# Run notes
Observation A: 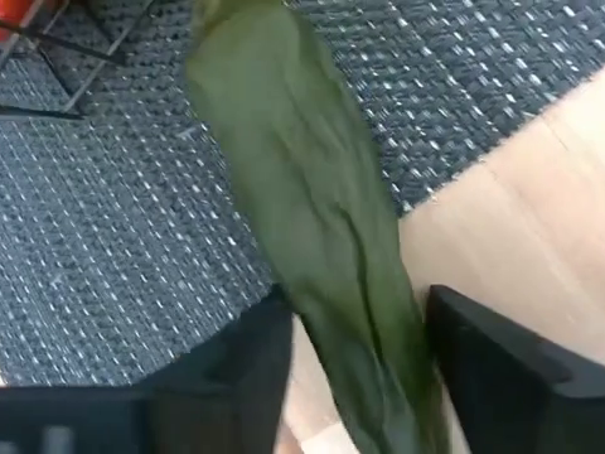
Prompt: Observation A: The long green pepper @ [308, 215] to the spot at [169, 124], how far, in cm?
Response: 6.3 centimeters

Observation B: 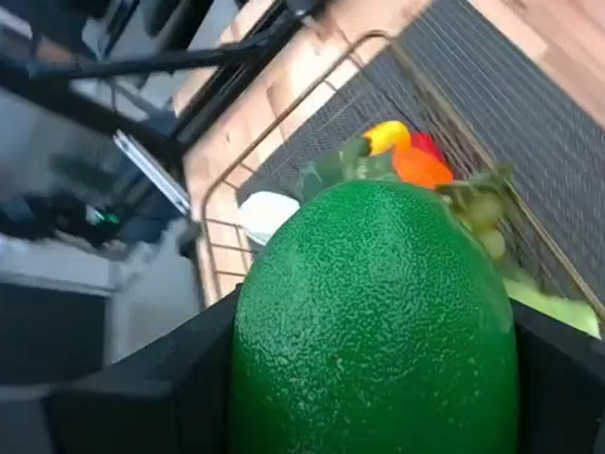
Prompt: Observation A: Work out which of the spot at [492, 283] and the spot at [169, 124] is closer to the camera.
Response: the spot at [492, 283]

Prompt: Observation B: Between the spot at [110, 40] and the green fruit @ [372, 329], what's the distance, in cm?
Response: 111.1 centimeters

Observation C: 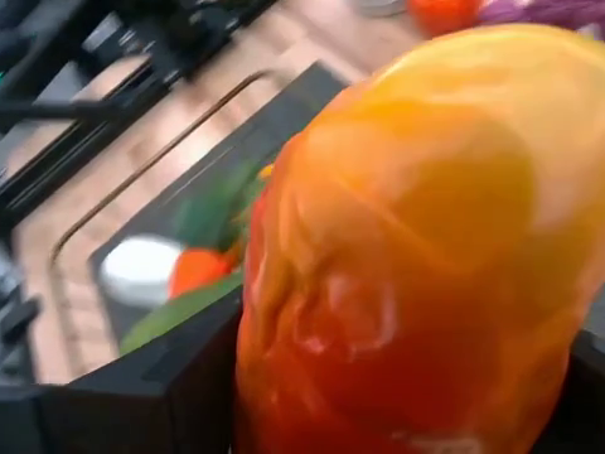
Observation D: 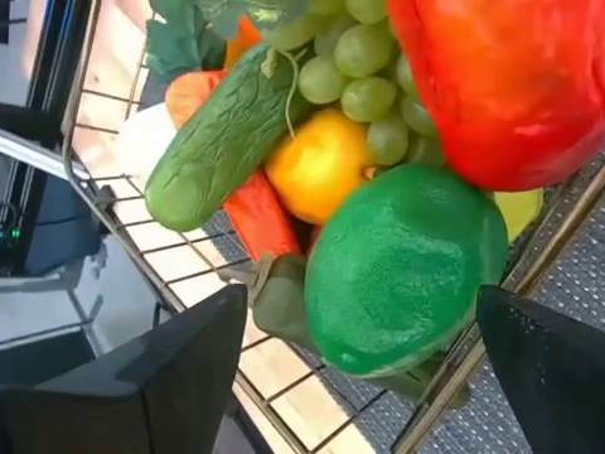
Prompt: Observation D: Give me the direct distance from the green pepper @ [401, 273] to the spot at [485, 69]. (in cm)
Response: 6.1 centimeters

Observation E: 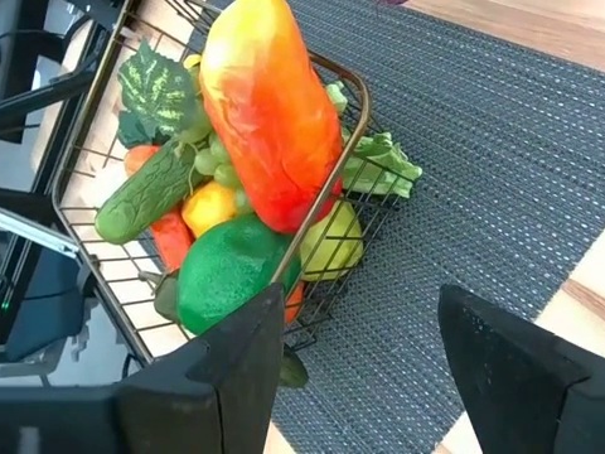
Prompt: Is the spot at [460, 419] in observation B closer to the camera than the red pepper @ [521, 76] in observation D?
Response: yes

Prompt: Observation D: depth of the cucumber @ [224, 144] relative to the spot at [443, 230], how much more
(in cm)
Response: 4.6 centimeters

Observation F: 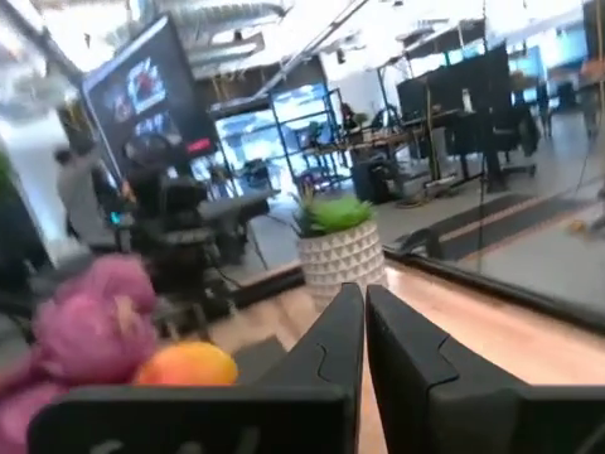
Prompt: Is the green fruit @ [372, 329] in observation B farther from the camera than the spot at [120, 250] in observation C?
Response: no

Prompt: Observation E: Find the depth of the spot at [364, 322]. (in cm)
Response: 31.8 centimeters

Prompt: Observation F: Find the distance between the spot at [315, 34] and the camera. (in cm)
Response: 459.4 centimeters

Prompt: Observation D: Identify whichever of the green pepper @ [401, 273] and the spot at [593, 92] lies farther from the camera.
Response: the green pepper @ [401, 273]

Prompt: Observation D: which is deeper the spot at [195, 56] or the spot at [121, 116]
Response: the spot at [121, 116]

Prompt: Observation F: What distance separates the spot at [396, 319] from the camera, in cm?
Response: 8.2 centimeters

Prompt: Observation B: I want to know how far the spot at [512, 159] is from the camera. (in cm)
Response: 32.4 centimeters

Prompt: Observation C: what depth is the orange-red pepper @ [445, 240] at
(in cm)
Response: 5.3 centimeters

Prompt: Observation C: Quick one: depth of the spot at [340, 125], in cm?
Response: 6.2 centimeters

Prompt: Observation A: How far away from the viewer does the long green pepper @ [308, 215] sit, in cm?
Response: 10.4 centimeters

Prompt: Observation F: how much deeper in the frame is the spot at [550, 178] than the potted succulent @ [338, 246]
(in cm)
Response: 337.6 centimeters

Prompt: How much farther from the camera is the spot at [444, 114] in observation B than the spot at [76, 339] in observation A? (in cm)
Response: 22.4 centimeters

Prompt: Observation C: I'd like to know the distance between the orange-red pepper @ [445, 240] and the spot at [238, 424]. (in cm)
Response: 5.2 centimeters

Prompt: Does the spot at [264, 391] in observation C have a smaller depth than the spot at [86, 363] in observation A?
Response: yes

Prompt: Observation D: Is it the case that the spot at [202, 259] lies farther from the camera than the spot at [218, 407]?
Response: yes

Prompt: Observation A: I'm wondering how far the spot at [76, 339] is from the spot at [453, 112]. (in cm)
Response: 15.3 centimeters

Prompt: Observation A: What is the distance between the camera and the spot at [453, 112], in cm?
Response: 10.4 centimeters

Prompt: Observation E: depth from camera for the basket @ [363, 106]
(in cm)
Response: 19.3 centimeters

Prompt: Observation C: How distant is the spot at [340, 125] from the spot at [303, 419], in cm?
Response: 4.5 centimeters

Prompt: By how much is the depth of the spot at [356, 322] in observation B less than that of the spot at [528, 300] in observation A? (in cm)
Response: 2.8 centimeters

